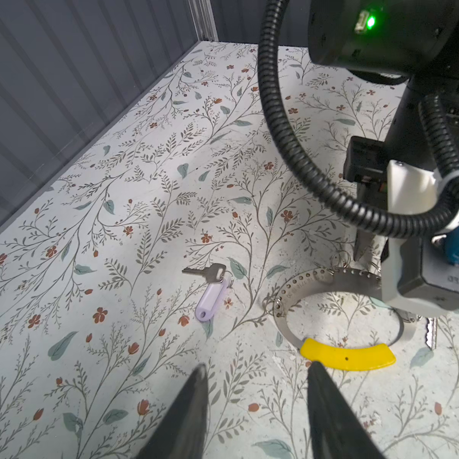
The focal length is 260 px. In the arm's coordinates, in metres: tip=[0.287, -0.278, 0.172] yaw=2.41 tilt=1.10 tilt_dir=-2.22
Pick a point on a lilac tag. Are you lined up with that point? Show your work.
Lilac tag: pixel (211, 297)
Going straight down, the gripper lands at: (286, 408)
Error right in the image ≈ -0.072 m
Error up in the image ≈ 0.095 m
Image right, in the arm's axes = (cos(yaw), sin(yaw)) = (cos(2.41), sin(2.41)) = (-0.744, 0.668)
Image up, in the arm's axes = (-sin(yaw), cos(yaw)) = (-0.668, -0.744)
Move = error right · image right + error up · image up = -0.072 · (-0.744, 0.668) + 0.095 · (-0.668, -0.744) = (-0.010, -0.119) m
Goal = tip + move = (0.287, -0.278) + (-0.010, -0.119) = (0.277, -0.397) m
Distance to move = √((-0.010)² + (-0.119)²) = 0.119 m
Lined up (within 0.02 m)? 0.119 ≥ 0.02, so no
